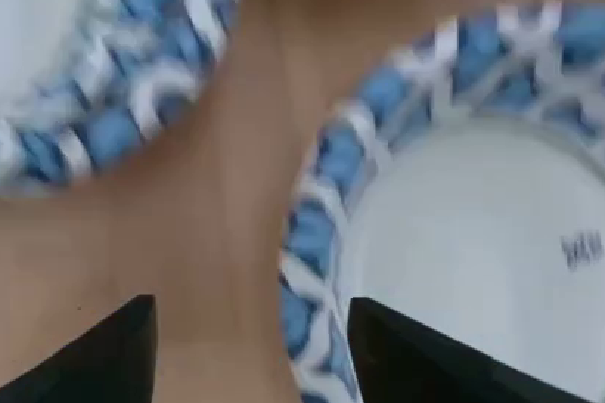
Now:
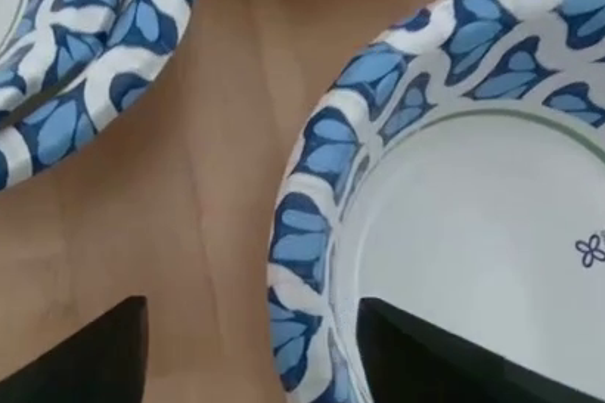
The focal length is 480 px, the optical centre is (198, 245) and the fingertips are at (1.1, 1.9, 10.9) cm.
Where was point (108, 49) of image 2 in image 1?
[154, 66]
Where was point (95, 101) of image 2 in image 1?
[142, 112]
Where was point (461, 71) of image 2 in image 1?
[463, 90]
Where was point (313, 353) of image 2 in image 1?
[315, 330]
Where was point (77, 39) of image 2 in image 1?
[127, 54]
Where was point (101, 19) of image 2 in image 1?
[148, 40]
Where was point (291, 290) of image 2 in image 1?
[299, 276]
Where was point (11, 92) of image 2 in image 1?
[72, 101]
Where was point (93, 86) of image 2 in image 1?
[141, 99]
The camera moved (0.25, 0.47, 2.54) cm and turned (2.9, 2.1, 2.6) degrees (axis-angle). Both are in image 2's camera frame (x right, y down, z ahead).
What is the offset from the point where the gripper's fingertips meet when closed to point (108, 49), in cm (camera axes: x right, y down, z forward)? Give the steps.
In image 1: (154, 66)
Lens distortion: small
With the camera's turn undone = (154, 66) rotated by (-2.9, -2.1, -2.6) degrees = (130, 95)
Shift in y = 95 - 49 = 46 px
Pixels from centre = 95 - 245 = -150 px
Depth = (focal length × move down - pixels from centre × move ahead) / shift = (480 × 0.47 - (-150) × 2.54) / 46 = (225.6 - (-381)) / 46 = 606.6 / 46 = 13.2 cm
Right of the camera = (x - centre x) × depth / focal length = (108 - 198) × 13.2 / 480 = -2.5 cm
Down from the camera = (y - centre y) × depth / focal length = (49 - 245) × 13.2 / 480 = -5.4 cm
From the fingertips = (right, down, depth) - fingertips = (-2.5, -5.4, 13.2) - (1.1, 1.9, 10.9) = (-3.6, -7.3, 2.3) cm
Would the fingertips close on that exact spot? no
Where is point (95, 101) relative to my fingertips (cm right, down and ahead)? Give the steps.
In image 1: (142, 112)
Lens distortion: small
With the camera's turn undone = (142, 112) rotated by (-2.9, -2.1, -2.6) degrees = (120, 140)
Shift in y = 140 - 101 = 39 px
Pixels from centre = 140 - 245 = -105 px
Depth = (focal length × move down - pixels from centre × move ahead) / shift = (480 × 0.47 - (-105) × 2.54) / 39 = (225.6 - (-266.7)) / 39 = 492.3 / 39 = 12.6 cm
Right of the camera = (x - centre x) × depth / focal length = (95 - 198) × 12.6 / 480 = -2.7 cm
Down from the camera = (y - centre y) × depth / focal length = (101 - 245) × 12.6 / 480 = -3.8 cm
From the fingertips = (right, down, depth) - fingertips = (-2.7, -3.8, 12.6) - (1.1, 1.9, 10.9) = (-3.8, -5.7, 1.7) cm
Would the fingertips close on that exact spot? no
